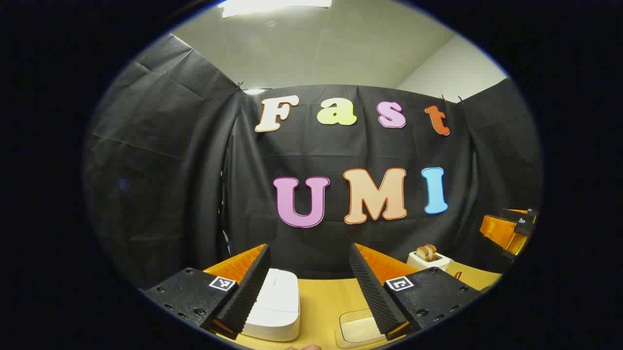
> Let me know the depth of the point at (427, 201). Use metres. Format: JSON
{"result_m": 0.666}
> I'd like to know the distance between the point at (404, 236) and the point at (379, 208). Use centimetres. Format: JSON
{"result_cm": 25.3}
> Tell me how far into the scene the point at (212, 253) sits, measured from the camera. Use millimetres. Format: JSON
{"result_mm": 628}
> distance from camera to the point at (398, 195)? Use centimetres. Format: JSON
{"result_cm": 69.0}
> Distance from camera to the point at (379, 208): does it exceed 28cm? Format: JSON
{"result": true}
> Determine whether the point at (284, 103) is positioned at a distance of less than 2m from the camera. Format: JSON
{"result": true}
